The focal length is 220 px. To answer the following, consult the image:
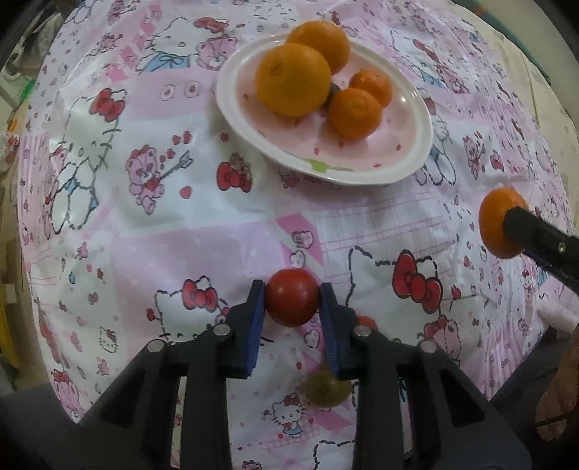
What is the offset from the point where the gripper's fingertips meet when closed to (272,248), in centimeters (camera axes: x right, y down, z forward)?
(-1.2, -2.4, 1.6)

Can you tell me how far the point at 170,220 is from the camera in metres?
0.132

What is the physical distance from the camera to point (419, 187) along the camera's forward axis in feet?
0.557

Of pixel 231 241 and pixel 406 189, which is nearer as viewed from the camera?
pixel 231 241

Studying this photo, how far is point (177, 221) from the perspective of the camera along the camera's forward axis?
133 mm

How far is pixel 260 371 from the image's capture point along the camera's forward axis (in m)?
0.123

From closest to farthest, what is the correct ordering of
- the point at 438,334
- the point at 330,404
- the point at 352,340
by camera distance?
the point at 352,340 < the point at 330,404 < the point at 438,334

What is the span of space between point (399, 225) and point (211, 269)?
0.142 meters

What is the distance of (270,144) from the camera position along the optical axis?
0.473 feet

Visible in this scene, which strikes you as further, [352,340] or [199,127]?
[199,127]

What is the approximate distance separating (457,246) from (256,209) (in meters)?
0.180

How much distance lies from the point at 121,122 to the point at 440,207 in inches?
11.27

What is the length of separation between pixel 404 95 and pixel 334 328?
0.231m

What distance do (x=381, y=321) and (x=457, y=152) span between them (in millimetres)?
199

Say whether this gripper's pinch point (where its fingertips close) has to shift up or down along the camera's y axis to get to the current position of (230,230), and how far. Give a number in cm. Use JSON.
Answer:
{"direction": "up", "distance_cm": 3.6}

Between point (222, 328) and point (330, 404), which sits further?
point (330, 404)

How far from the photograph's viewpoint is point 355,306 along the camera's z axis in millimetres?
148

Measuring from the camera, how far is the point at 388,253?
159 millimetres

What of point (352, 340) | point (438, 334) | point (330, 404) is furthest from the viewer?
point (438, 334)

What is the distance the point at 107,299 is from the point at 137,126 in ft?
0.427

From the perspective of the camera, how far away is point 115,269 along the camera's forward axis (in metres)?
0.111

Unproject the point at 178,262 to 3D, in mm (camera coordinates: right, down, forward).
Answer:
(-71, 19, 128)

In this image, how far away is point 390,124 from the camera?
0.607 ft

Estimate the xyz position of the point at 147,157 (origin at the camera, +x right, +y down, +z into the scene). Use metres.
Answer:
(-0.104, -0.055, 0.132)

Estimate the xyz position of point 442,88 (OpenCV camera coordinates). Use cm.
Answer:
(21.1, -20.0, 20.7)

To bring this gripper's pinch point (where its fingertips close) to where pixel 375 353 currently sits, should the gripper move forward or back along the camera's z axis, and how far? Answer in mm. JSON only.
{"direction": "back", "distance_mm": 67}

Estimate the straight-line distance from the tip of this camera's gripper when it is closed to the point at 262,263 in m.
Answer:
0.026
